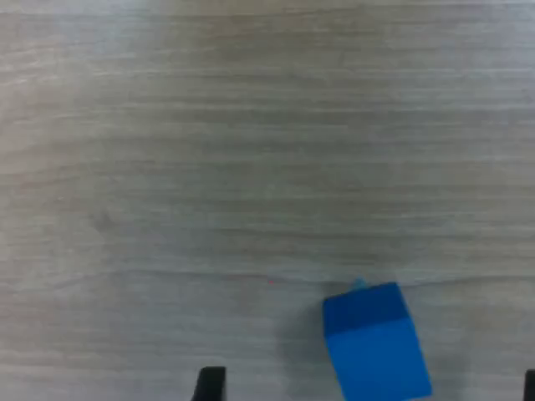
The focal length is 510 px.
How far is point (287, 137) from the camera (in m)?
0.159
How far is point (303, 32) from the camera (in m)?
0.151
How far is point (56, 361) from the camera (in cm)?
18.4
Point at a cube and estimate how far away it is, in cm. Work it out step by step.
Location: (370, 332)
Edges: (331, 359), (416, 335)
Size in pixels = √((416 − 331)² + (359 − 335)²) = 88 px
Real size ≈ 2.5 cm
Distance from the camera = focal length × real size ÷ size in pixels = 510 × 2.5 ÷ 88 = 14.5 cm
